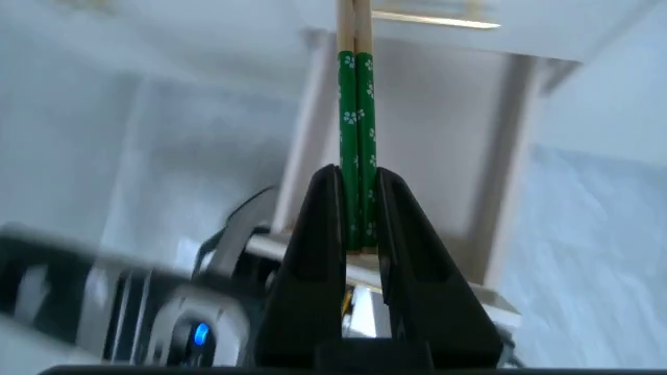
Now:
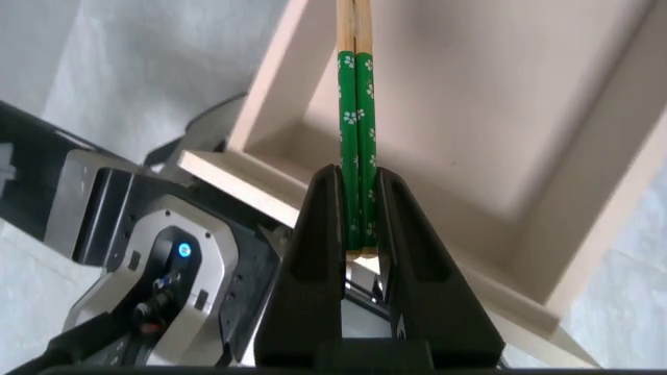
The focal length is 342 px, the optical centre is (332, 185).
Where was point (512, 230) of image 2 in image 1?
[471, 247]
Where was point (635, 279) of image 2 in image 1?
[601, 269]
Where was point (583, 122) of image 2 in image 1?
[493, 167]
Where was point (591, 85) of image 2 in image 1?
[491, 145]
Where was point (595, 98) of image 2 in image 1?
[496, 152]
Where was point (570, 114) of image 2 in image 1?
[484, 164]
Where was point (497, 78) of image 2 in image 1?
[434, 151]
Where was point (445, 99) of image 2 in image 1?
[405, 169]
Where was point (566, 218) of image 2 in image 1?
[491, 231]
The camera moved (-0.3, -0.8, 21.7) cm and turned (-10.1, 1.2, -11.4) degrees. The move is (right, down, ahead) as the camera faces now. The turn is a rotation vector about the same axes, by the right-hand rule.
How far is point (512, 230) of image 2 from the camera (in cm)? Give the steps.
Same point in image 1: (471, 247)
Lens distortion: small
Corrected for the turn = (471, 247) rotated by (10.1, -1.2, 11.4) degrees = (451, 211)
Disparity in x = 451 - 512 = -61 px
Pixels from centre = 451 - 332 = 119 px
Depth = (focal length · move right - pixels from centre · move ahead) / disparity = (342 · (-0.3) - 119 · 21.7) / (-61) = (-102.6 - 2582.3) / (-61) = -2684.9 / (-61) = 44.0 cm
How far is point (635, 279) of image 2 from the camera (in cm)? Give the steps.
Same point in image 1: (601, 269)
Lens distortion: small
Corrected for the turn = (601, 269) rotated by (10.1, -1.2, 11.4) degrees = (565, 254)
Disparity in x = 565 - 635 = -70 px
Pixels from centre = 565 - 332 = 233 px
Depth = (focal length · move right - pixels from centre · move ahead) / disparity = (342 · (-0.3) - 233 · 21.7) / (-70) = (-102.6 - 5056.1) / (-70) = -5158.7 / (-70) = 73.7 cm
